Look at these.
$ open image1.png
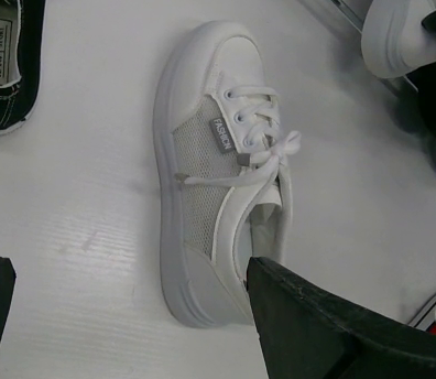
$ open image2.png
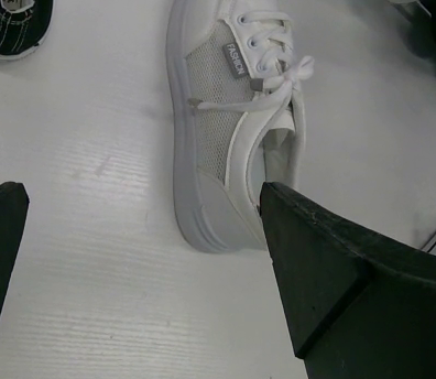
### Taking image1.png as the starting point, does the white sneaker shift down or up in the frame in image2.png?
Up.

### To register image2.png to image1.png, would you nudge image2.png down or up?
Down.

